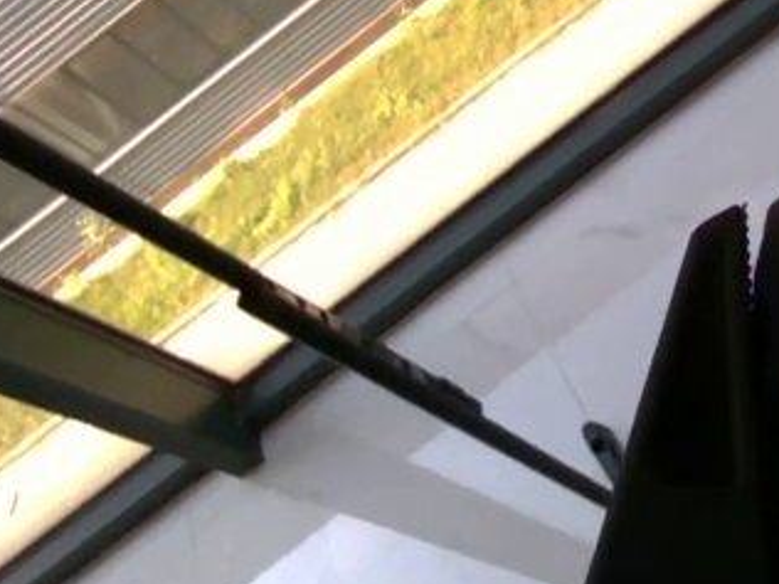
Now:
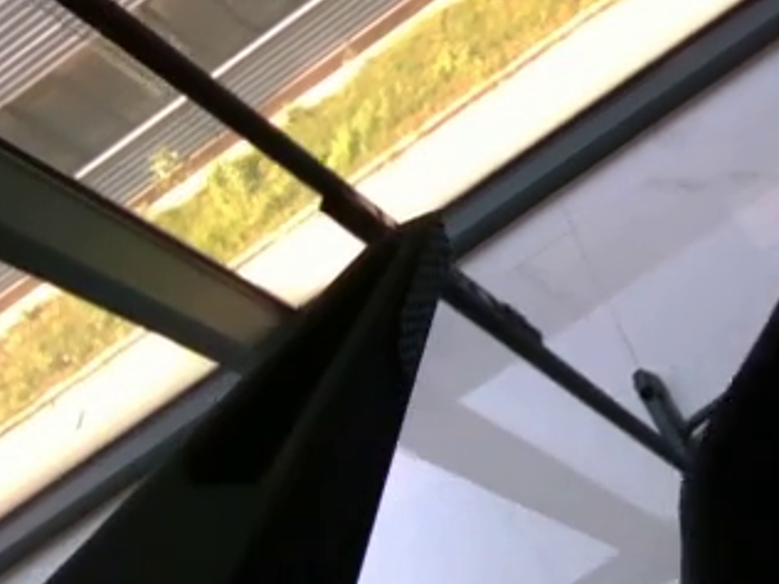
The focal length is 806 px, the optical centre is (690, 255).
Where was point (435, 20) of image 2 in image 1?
[372, 66]
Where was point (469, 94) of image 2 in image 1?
[410, 139]
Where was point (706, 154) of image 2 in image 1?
[643, 198]
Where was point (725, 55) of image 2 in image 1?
[657, 98]
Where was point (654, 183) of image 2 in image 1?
[593, 230]
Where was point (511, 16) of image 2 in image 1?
[448, 57]
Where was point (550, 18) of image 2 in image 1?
[488, 58]
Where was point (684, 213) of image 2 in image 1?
[624, 258]
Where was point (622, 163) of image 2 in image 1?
[560, 212]
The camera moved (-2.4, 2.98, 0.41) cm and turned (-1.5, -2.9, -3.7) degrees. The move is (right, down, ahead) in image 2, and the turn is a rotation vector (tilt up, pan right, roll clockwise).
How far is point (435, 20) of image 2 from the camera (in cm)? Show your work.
Match in image 1: (372, 66)
Lens distortion: small
With the camera's turn undone = (372, 66) rotated by (1.5, 2.9, 3.7) degrees = (430, 29)
Parallax in y = 29 - 20 = 9 px, too small to triangulate
Estimated depth ≈ 267.6 cm
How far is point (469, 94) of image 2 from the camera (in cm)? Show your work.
Match in image 1: (410, 139)
Lens distortion: small
With the camera's turn undone = (410, 139) rotated by (1.5, 2.9, 3.7) degrees = (462, 103)
Parallax in y = 103 - 94 = 9 px, too small to triangulate
Estimated depth ≈ 282.4 cm
